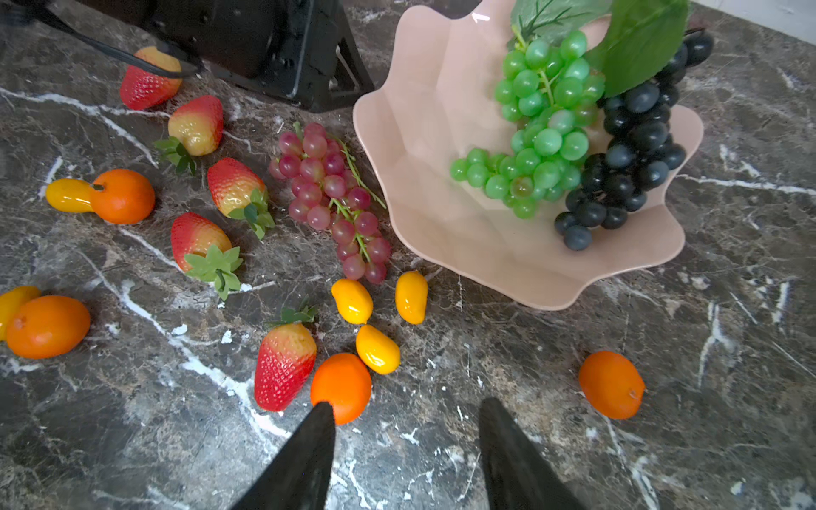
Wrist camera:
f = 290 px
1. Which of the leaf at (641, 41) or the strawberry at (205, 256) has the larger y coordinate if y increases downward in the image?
the strawberry
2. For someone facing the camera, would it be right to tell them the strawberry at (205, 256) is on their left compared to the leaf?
no
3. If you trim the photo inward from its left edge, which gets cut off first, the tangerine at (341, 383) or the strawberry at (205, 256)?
the strawberry
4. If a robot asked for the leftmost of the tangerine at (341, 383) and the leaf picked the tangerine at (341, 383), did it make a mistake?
no
